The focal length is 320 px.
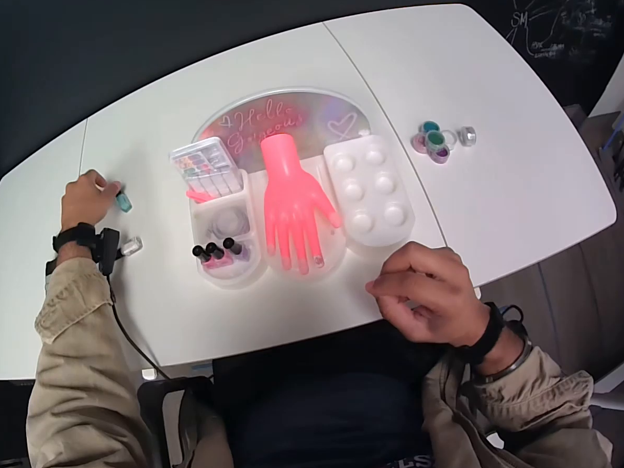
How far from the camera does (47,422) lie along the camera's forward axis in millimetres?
199

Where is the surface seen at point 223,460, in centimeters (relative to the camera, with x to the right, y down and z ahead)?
(-8.0, 23.8, 26.8)

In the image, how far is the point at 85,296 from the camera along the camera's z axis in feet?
1.014

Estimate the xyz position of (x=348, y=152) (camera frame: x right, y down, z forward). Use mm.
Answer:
(52, -111, 431)

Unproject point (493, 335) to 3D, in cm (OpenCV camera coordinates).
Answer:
(19.7, 10.0, 28.8)

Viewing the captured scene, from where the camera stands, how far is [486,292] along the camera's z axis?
1.037 metres

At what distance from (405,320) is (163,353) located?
33.2 centimetres

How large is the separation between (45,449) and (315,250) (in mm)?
381

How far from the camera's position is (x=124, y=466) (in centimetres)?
19.9

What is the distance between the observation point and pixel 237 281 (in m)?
0.419

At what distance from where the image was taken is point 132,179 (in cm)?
51.2

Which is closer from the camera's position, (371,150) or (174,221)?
(371,150)

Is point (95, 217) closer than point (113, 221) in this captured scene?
Yes

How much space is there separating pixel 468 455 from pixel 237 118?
1.320ft

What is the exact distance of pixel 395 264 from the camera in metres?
0.283

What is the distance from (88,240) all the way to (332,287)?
337 millimetres

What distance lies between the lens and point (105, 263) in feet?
1.295

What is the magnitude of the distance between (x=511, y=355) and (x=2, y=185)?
1166mm

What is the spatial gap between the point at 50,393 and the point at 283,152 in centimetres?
39.6

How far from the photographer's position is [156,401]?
1.268ft
